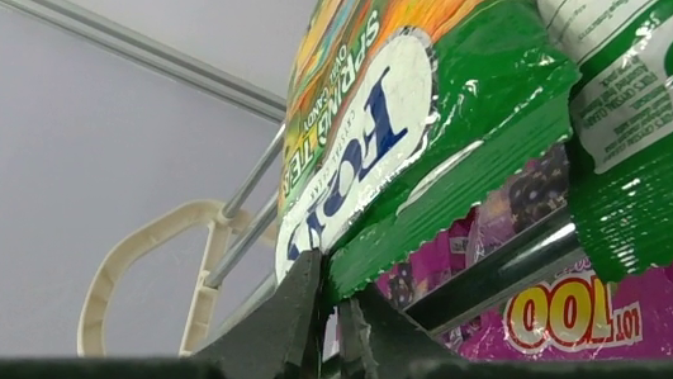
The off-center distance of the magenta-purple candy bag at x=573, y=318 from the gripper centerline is ten centimetres right.
